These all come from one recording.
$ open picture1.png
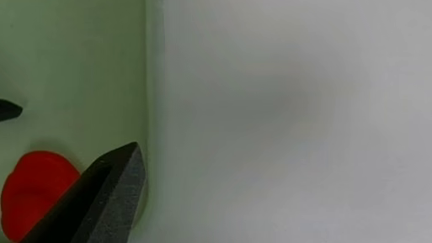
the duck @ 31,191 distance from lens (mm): 296
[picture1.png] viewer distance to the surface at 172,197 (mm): 312
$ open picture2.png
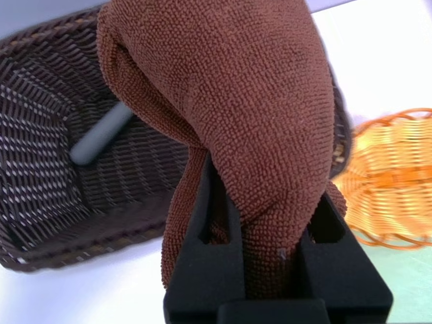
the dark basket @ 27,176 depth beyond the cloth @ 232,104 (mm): 210
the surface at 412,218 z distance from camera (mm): 279
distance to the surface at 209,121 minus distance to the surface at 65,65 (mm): -220
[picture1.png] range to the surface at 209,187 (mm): 309
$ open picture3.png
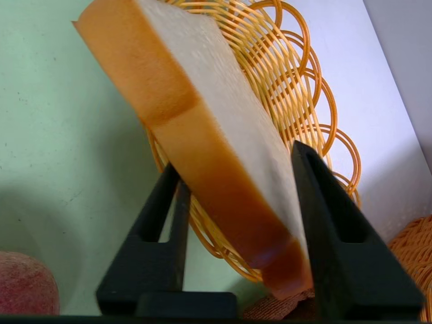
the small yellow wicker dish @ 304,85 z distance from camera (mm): 187
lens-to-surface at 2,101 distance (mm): 157
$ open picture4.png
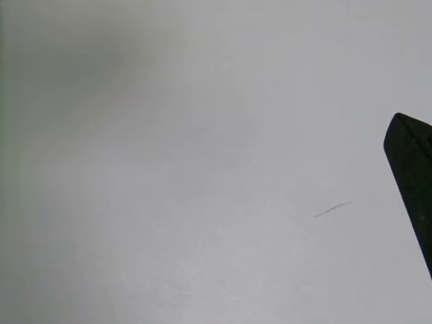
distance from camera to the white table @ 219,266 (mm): 318
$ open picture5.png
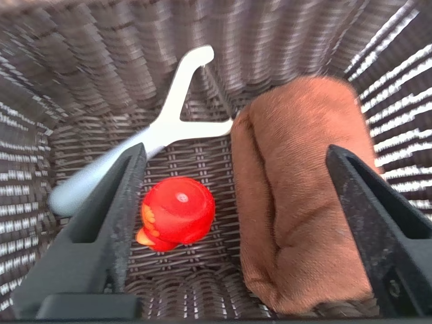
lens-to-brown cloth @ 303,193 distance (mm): 152
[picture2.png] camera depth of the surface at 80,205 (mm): 334
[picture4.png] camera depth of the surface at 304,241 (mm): 327
